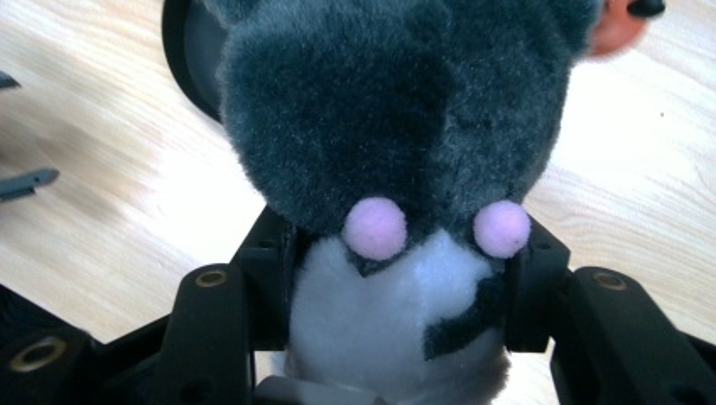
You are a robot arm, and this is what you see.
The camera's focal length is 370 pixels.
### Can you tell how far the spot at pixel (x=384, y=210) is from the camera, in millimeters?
I'd say 69 mm.

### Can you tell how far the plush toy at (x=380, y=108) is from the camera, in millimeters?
I'd say 66 mm.

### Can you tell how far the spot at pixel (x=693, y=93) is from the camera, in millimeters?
I'd say 265 mm.

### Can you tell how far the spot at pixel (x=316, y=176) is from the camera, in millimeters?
I'd say 71 mm.

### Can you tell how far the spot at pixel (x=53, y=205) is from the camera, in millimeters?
I'd say 328 mm.

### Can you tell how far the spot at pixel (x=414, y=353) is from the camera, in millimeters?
I'd say 74 mm.

